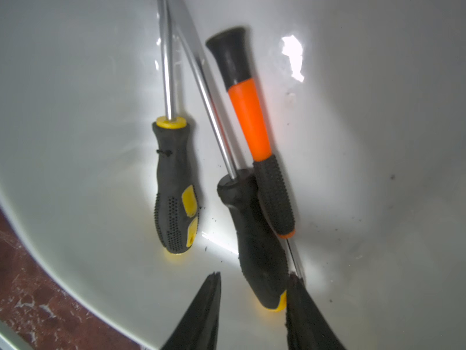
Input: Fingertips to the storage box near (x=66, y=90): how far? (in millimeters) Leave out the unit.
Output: 113
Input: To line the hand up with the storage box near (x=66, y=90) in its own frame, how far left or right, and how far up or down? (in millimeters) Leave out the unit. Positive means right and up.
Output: -76, 80
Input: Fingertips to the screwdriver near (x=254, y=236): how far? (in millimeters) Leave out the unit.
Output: 23
